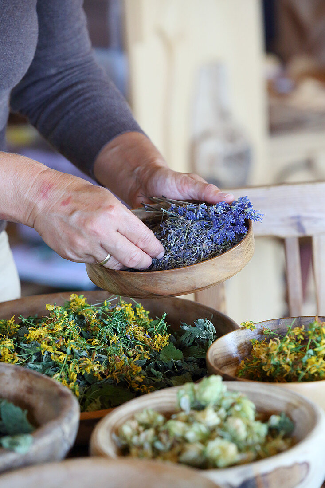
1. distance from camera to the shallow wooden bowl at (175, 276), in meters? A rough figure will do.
0.95 m
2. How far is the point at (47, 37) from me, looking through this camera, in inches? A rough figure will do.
53 in
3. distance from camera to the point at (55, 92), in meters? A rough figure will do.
1.42 m
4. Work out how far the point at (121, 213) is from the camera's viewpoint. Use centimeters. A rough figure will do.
98 cm
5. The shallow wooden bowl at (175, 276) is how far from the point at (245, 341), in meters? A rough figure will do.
0.13 m
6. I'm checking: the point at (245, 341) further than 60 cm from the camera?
yes
